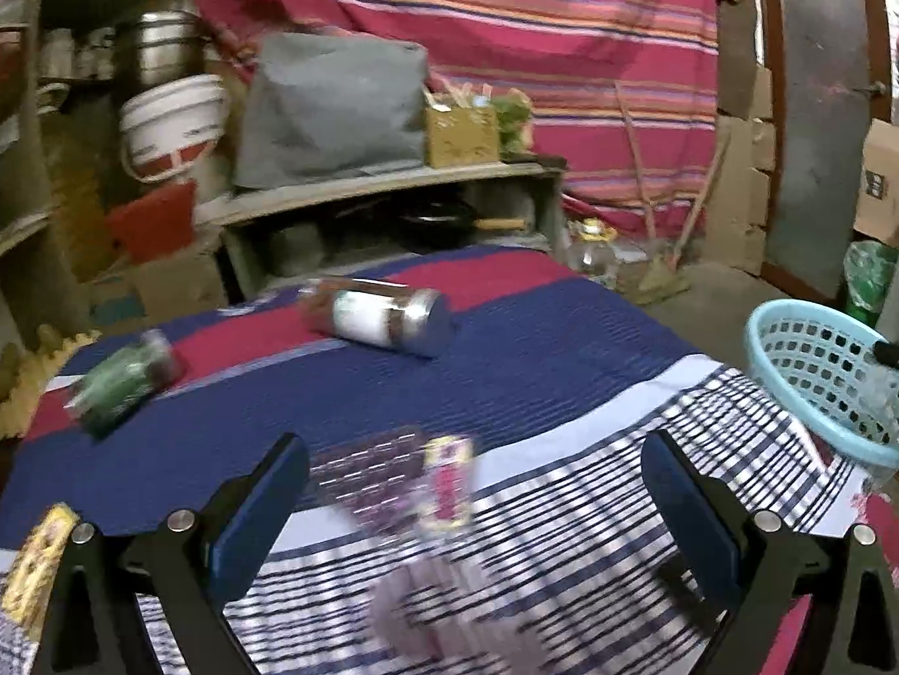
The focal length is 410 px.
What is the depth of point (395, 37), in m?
0.927
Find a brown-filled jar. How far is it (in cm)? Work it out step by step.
Position in the image: (386, 315)
Endpoints: (370, 344), (384, 281)
Span in the image = sqrt((384 - 370)^2 + (344 - 281)^2) = 65 px
True span ≈ 5.6 cm
Depth = focal length * true span / span in the image = 410 * 5.6 / 65 = 35.3 cm
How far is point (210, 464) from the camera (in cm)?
24.9
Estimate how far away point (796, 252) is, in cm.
130.2
